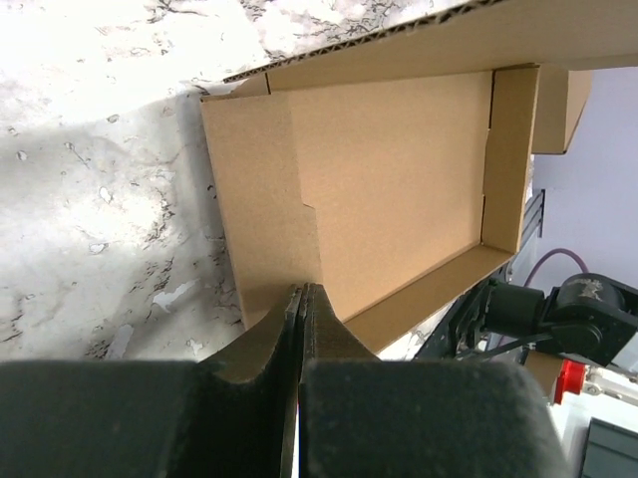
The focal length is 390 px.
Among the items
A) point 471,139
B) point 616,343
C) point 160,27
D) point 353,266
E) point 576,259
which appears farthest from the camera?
point 576,259

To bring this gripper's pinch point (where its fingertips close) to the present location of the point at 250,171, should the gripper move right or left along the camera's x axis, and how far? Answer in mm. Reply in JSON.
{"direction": "left", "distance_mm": 18}

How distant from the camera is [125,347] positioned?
0.14 m

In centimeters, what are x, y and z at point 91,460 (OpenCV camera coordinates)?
(-1.7, 1.6, 2.9)

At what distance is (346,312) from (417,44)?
15.0cm

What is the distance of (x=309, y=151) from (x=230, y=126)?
0.175ft

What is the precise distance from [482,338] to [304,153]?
389mm

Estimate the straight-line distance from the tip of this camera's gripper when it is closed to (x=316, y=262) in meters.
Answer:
0.02

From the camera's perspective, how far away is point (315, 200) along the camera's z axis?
187 millimetres

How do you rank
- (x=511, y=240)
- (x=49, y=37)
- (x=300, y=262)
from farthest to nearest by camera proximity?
(x=511, y=240)
(x=300, y=262)
(x=49, y=37)

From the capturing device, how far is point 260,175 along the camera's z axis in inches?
5.57

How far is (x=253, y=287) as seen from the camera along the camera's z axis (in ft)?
0.50

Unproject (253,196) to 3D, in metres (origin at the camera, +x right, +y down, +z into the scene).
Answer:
(-0.025, -0.017, 0.142)

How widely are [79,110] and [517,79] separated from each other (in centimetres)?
26.3

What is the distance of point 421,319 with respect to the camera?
233 millimetres

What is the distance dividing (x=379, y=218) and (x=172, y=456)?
7.91 inches

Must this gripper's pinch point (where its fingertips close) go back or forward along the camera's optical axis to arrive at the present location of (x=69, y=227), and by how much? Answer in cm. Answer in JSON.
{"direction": "back", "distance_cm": 3.2}

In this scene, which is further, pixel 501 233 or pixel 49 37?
pixel 501 233

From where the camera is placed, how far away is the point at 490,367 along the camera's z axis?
1.33 inches

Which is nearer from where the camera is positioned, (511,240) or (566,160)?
(511,240)

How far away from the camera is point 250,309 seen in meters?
0.15

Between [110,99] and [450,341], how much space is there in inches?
15.20

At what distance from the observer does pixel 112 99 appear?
121mm

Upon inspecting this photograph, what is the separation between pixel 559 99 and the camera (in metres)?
0.41

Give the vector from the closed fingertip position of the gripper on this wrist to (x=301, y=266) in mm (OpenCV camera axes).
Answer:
(-2, -9, 13)

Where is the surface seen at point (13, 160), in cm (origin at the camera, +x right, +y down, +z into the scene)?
(-8.3, -2.2, 10.4)

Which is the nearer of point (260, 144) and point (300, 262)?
point (260, 144)
